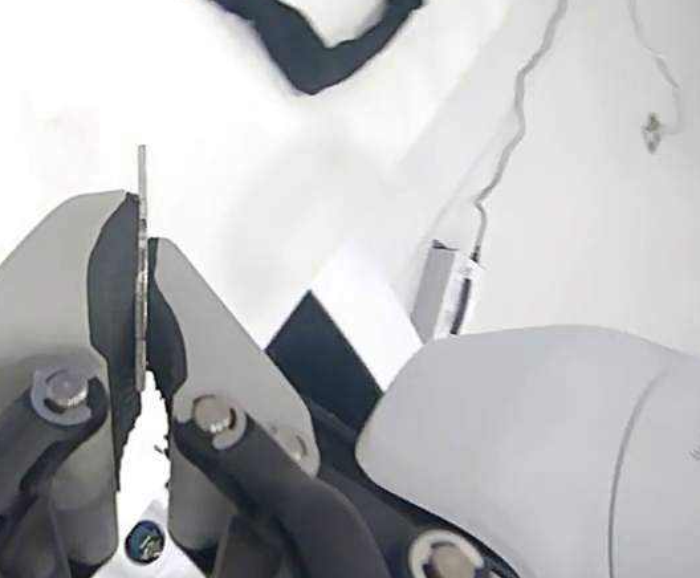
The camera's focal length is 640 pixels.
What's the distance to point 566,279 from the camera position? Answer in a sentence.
Looking through the camera, point 566,279 is about 226cm away.
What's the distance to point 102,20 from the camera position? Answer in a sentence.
Looking through the camera, point 102,20 is about 31cm away.
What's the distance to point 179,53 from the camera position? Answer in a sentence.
Looking through the camera, point 179,53 is about 35cm away.
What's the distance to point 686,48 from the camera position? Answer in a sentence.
Looking through the camera, point 686,48 is about 289cm away.
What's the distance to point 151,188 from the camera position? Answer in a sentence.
Looking through the camera, point 151,188 is about 34cm away.
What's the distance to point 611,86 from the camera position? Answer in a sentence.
Looking through the camera, point 611,86 is about 243cm away.
